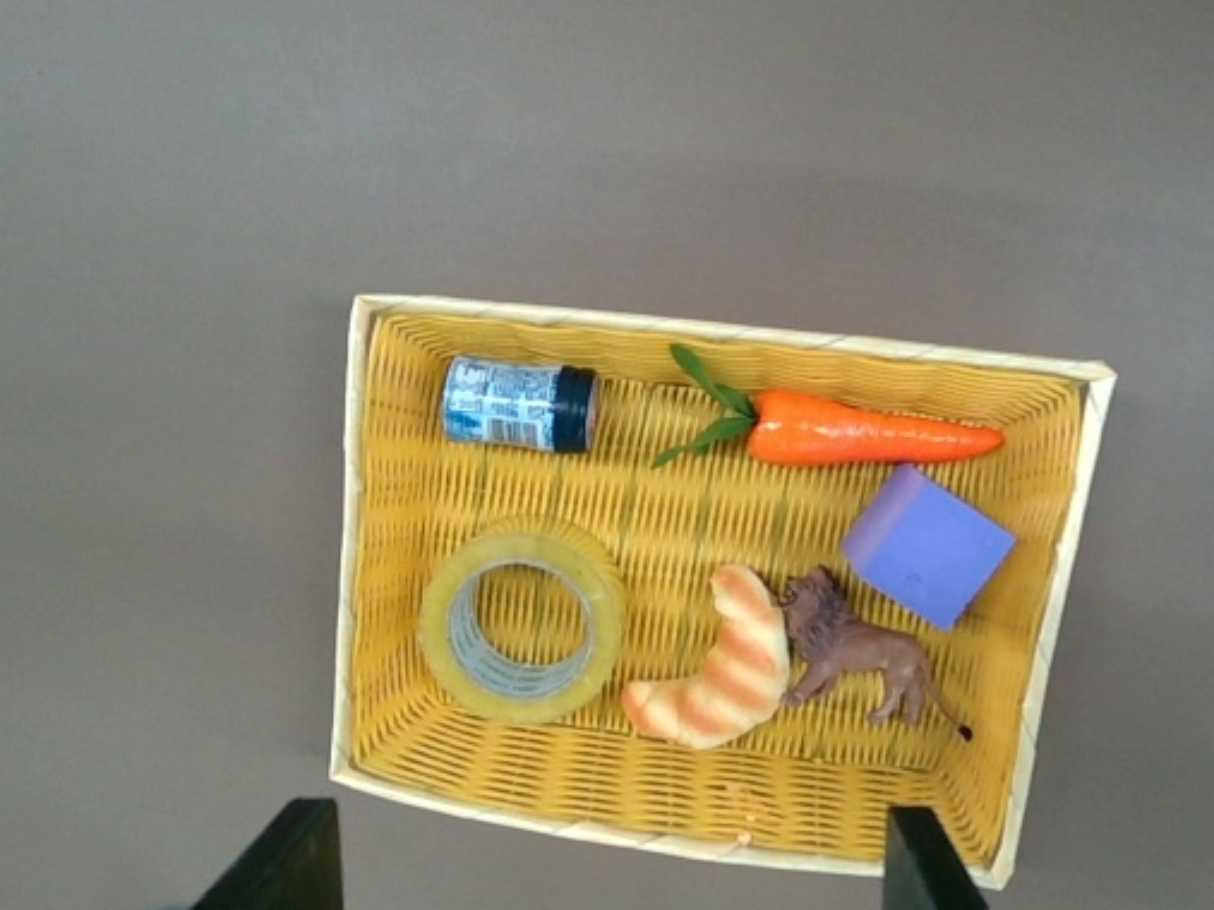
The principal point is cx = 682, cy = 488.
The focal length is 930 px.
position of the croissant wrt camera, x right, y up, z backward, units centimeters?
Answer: (1.1, -12.8, -53.4)
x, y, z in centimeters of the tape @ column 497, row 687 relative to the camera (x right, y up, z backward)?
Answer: (-10.5, -11.3, -52.6)
